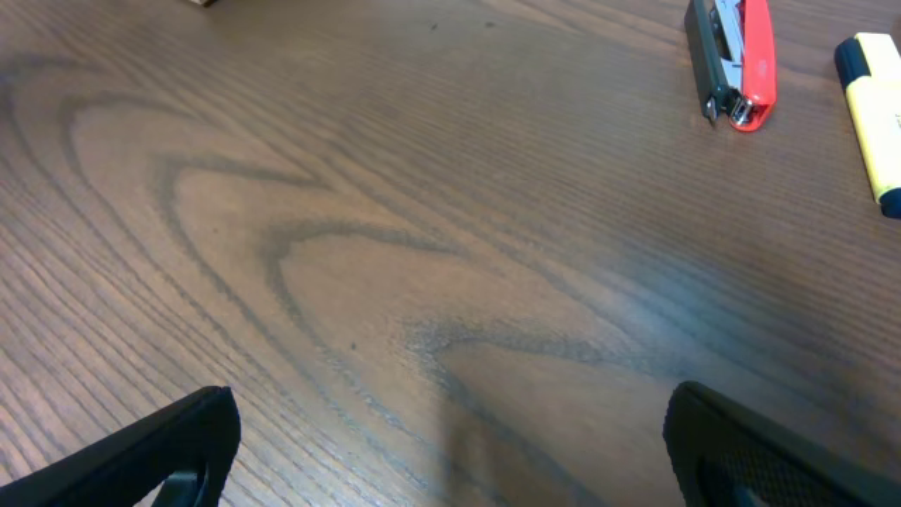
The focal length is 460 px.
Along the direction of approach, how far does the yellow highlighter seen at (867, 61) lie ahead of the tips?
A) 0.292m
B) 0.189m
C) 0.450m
B

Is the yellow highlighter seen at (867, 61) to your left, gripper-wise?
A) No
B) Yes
A

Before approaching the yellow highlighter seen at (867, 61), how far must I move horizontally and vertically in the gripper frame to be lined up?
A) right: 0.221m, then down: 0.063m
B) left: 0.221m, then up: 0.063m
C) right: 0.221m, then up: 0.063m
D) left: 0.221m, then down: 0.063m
C

